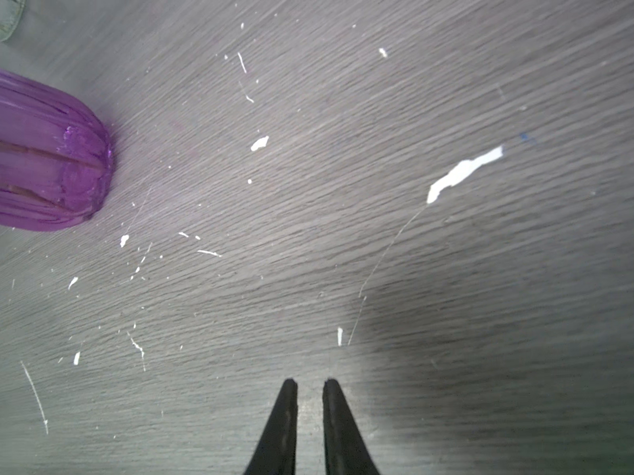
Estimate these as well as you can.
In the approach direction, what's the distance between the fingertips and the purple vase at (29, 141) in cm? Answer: ~13.6 cm
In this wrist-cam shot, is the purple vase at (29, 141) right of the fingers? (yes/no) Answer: no
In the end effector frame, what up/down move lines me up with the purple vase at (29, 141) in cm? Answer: up: 6.3 cm
